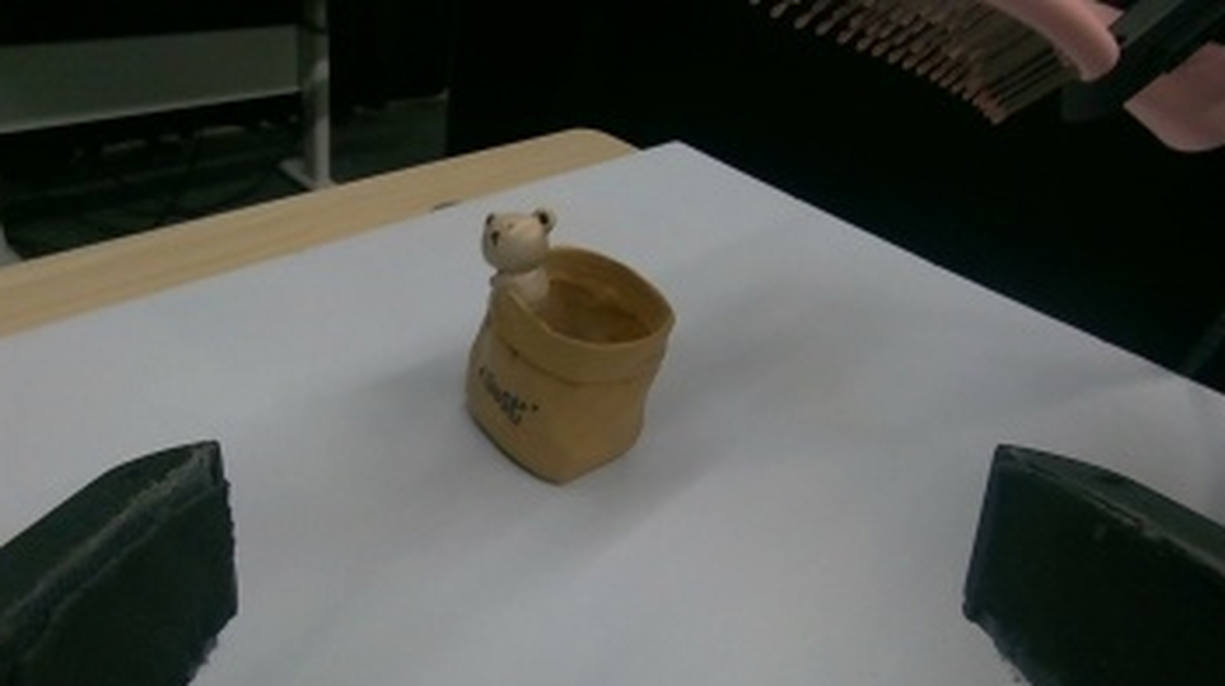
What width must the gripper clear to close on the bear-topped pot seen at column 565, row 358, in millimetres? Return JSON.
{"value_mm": 79}

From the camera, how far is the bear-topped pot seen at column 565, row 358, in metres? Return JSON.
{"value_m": 0.297}

